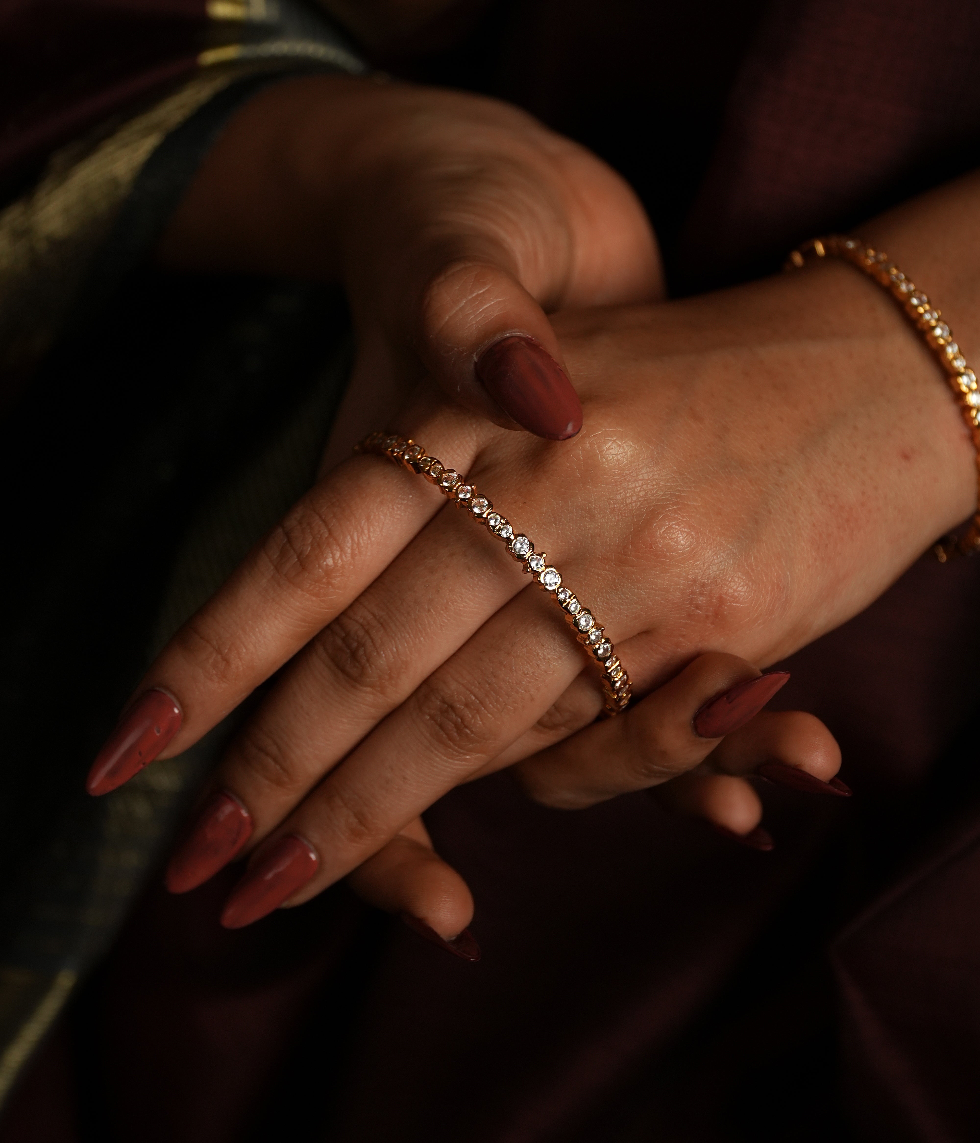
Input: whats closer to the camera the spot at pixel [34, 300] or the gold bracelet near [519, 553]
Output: the gold bracelet near [519, 553]
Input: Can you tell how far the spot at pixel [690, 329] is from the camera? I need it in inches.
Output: 9.9 in
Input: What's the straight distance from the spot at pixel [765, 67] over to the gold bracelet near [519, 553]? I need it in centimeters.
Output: 11.2 cm
